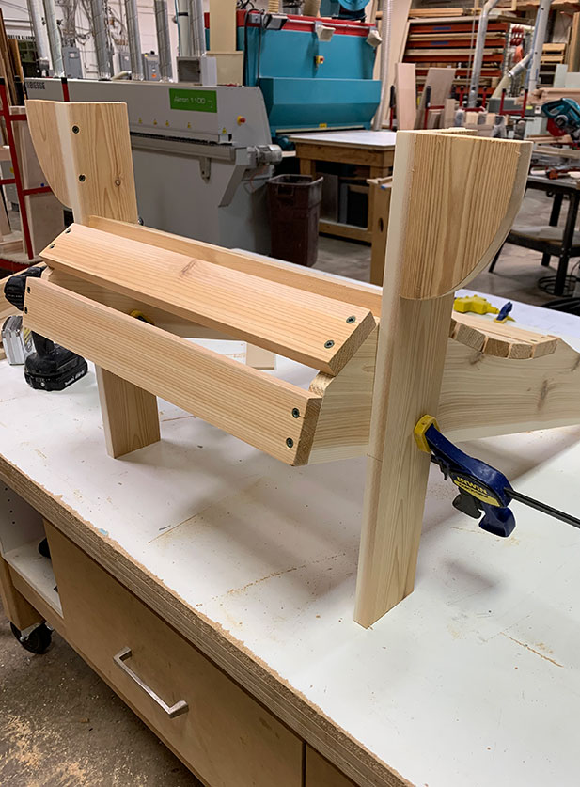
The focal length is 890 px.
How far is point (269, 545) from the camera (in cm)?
111.7
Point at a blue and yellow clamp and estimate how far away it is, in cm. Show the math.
Pixel: (469, 480)
Opposite edges: (418, 421), (512, 531)
Size in pixels = √((512 - 418)² + (531 - 421)²) = 145 px
True size ≈ 15.4 cm
Depth = focal length · true size / size in pixels = 890 · 15.4 / 145 = 94.5 cm
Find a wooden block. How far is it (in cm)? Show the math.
Pixel: (422, 331)
Opposite edges: (366, 624), (460, 135)
Size in pixels = √((460 - 366)² + (624 - 135)²) = 498 px
True size ≈ 49.4 cm
Depth = focal length · true size / size in pixels = 890 · 49.4 / 498 = 88.3 cm
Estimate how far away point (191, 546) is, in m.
1.11
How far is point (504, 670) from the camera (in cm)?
96.7
